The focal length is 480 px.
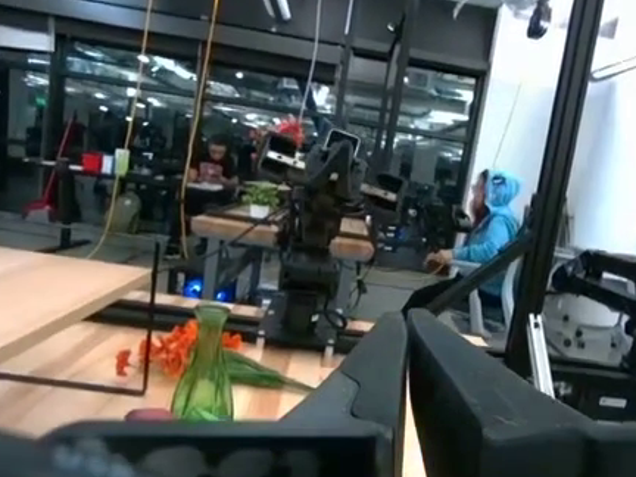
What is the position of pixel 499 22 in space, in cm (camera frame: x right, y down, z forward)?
(157.7, -187.0, 400.6)

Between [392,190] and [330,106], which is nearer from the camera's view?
[392,190]

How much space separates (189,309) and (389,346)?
0.79 meters

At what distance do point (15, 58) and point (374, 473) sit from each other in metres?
5.20

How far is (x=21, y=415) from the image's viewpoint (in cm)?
49.5

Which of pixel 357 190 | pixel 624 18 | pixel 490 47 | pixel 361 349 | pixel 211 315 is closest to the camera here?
pixel 361 349

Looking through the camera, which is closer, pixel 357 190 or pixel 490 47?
pixel 357 190

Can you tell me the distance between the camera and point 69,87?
4.29m

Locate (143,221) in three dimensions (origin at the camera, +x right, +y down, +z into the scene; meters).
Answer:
(-1.434, -0.138, 4.126)

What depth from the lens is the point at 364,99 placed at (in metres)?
3.97

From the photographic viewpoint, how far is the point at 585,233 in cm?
353.3

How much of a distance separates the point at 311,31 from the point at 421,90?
110.9 centimetres

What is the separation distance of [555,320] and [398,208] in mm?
3400

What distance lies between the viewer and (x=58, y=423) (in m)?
0.49

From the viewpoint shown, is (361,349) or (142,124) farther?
(142,124)

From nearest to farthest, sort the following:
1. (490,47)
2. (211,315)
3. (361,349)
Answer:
1. (361,349)
2. (211,315)
3. (490,47)

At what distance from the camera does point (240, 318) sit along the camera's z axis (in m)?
0.81

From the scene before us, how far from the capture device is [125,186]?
4109 mm

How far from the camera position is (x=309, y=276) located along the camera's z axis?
74.1cm

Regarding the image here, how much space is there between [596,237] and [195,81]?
350.1 centimetres

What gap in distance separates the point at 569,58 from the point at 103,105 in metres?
4.29

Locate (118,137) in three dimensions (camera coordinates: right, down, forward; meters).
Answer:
(-1.691, -0.861, 4.278)

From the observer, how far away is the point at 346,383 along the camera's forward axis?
0.229 feet
